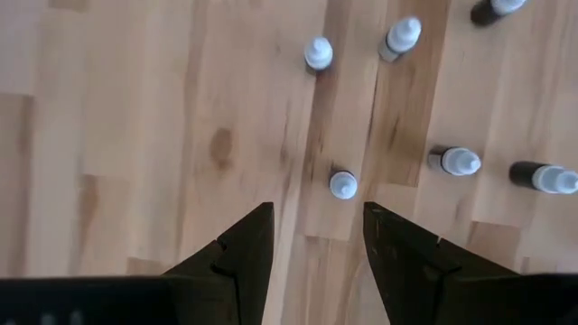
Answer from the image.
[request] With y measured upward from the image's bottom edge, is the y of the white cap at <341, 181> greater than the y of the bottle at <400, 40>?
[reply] no
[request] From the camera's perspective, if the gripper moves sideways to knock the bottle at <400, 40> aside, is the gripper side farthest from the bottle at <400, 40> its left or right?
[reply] left
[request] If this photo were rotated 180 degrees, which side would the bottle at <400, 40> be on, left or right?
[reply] left
